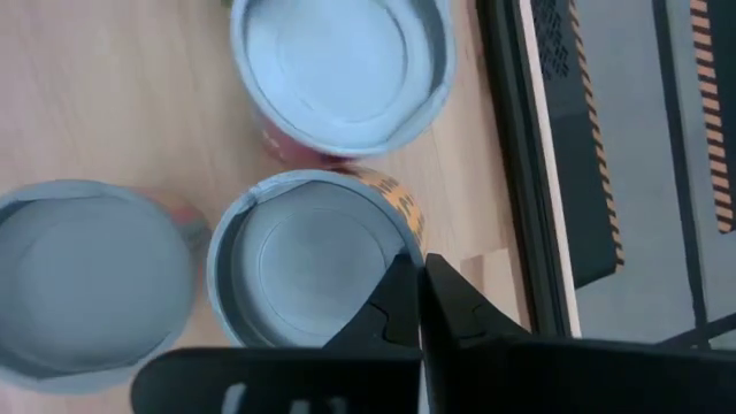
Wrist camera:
Which is nearer in depth, point x=47, y=121 or the can at x=306, y=265? Answer: can at x=306, y=265
Which is nearer in depth, point x=22, y=185 or point x=306, y=305? Answer: point x=306, y=305
Which is nearer in depth, point x=446, y=303 or point x=150, y=179? Answer: point x=446, y=303
So how far away from us is point x=326, y=260 in this picture (centimetres)? Number only. Answer: 11.6
How far are the can at x=306, y=265 and point x=47, y=121 from each other (centimetres)? Number only. Answer: 14.4
